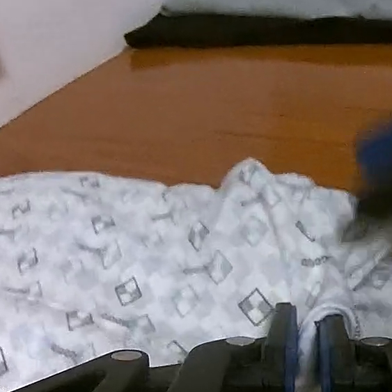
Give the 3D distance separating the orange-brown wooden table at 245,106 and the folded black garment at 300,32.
5.5 inches

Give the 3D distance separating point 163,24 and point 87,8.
3.5 inches

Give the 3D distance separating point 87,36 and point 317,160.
13.2 inches

